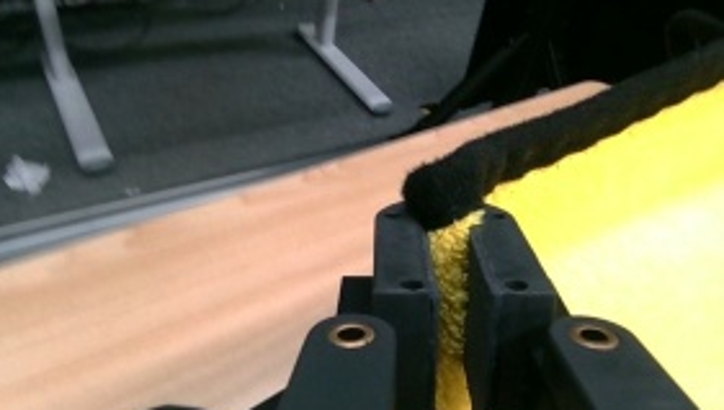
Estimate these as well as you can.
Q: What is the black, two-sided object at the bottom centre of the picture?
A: A pair of gripper jaws
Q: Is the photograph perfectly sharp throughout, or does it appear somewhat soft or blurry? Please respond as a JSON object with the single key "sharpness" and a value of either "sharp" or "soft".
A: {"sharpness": "soft"}
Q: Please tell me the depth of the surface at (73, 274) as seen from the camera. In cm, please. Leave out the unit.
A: 30.6
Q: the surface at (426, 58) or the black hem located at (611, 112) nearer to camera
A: black hem located at (611, 112)
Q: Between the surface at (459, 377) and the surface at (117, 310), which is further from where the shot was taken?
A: surface at (117, 310)
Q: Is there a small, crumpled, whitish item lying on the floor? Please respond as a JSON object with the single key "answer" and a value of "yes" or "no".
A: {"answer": "yes"}
